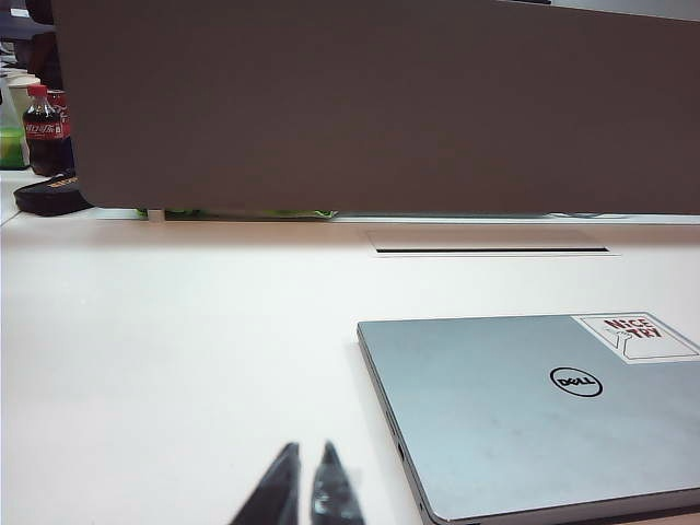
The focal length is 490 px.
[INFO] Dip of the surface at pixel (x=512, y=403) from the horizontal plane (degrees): 1°
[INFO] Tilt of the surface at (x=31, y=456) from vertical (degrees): 90°
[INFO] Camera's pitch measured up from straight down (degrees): 68°
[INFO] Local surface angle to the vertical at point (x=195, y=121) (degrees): 4°
